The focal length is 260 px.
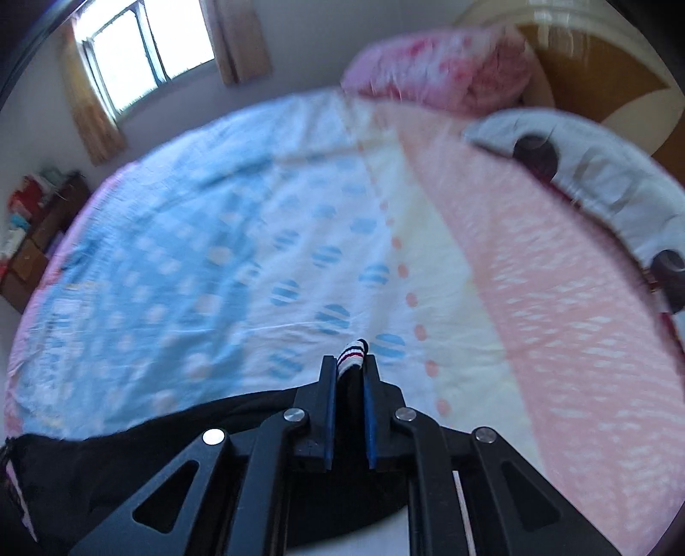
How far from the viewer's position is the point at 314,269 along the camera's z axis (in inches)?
10.20

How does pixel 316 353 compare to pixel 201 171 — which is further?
pixel 201 171

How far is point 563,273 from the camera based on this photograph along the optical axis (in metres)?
0.205

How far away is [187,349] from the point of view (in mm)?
223

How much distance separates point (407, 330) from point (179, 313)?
0.784ft

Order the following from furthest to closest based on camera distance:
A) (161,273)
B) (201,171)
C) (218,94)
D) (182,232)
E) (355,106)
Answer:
(218,94)
(355,106)
(201,171)
(182,232)
(161,273)

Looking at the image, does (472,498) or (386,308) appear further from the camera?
(386,308)

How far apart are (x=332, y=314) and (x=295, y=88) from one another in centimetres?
181.2

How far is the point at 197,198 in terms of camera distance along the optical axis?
40.2 cm

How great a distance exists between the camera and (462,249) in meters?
0.244

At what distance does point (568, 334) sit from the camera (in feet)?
0.563

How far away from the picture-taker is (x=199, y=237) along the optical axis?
1.065 feet

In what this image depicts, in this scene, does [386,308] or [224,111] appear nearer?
[386,308]

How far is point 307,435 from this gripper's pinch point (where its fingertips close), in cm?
6.0

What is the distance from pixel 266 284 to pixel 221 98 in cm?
183.2

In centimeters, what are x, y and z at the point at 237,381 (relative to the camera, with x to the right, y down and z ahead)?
(-9.2, 7.5, 20.4)

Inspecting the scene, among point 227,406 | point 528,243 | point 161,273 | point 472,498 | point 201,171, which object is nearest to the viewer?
point 472,498

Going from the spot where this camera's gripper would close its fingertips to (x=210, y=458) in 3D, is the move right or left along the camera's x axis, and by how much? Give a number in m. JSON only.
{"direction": "left", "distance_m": 0.037}

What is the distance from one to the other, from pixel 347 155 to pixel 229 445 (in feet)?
1.365

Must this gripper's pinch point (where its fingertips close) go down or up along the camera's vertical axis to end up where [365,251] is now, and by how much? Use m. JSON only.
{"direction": "up", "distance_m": 0.079}

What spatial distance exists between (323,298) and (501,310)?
162 mm

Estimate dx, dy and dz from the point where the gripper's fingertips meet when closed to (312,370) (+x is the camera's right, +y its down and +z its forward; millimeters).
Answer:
(-27, 24, 73)

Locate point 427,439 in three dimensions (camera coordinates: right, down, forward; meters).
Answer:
(0.023, 0.041, 0.063)

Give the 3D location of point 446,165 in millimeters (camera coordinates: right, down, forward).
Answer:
(148, -186, 329)

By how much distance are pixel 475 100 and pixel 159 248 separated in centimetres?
73.4

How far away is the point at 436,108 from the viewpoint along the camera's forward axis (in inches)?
18.96

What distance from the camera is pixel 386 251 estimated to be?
257mm
